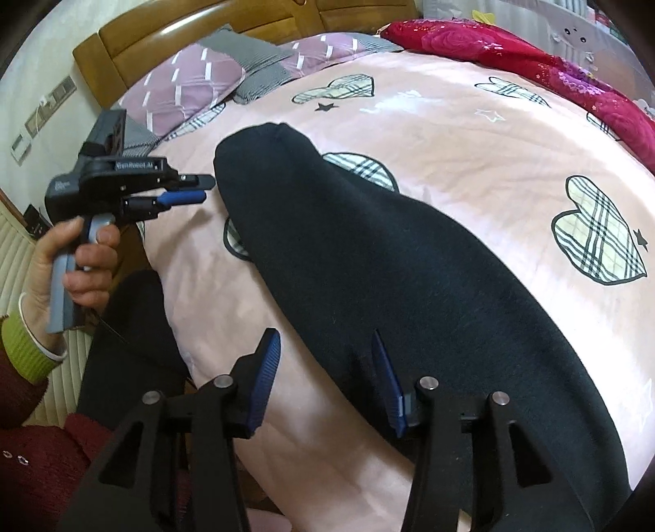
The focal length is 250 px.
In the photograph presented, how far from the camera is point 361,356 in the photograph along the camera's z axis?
151mm

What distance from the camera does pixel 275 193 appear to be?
24.2 centimetres

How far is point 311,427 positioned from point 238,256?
6.68 inches

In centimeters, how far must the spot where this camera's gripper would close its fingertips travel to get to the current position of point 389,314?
5.1

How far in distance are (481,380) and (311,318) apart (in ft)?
0.404

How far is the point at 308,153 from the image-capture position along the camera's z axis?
0.252 metres

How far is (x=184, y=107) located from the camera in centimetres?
51.1

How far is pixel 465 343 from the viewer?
13.6 centimetres

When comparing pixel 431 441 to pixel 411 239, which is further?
pixel 411 239

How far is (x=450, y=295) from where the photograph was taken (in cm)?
15.2

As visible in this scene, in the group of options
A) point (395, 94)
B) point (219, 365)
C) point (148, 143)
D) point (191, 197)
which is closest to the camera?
point (219, 365)

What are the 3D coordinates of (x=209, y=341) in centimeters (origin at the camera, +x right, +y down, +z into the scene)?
(-10.6, 6.7, 20.9)

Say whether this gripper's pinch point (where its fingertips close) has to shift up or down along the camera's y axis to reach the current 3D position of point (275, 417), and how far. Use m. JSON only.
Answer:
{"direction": "down", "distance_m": 0.074}

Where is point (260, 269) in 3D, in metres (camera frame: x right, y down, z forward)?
(-0.055, 0.000, 0.211)

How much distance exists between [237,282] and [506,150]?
38.6 centimetres

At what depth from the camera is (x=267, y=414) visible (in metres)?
0.165

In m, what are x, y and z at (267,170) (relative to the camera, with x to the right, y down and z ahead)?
(-0.064, -0.111, 0.261)

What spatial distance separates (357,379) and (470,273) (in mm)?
106

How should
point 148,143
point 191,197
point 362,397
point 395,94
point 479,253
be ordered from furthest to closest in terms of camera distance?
1. point 148,143
2. point 395,94
3. point 191,197
4. point 479,253
5. point 362,397

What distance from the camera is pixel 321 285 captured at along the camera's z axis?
0.184 m

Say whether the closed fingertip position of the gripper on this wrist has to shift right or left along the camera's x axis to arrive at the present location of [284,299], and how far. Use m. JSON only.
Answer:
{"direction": "left", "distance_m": 0.032}

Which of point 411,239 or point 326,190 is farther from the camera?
point 326,190

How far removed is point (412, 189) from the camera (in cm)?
25.2

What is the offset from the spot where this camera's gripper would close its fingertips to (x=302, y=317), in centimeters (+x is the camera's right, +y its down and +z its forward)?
(-1.7, -0.2, 5.0)

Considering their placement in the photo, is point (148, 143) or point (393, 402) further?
point (148, 143)

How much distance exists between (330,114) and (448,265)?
358 mm

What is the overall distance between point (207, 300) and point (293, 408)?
5.25 inches
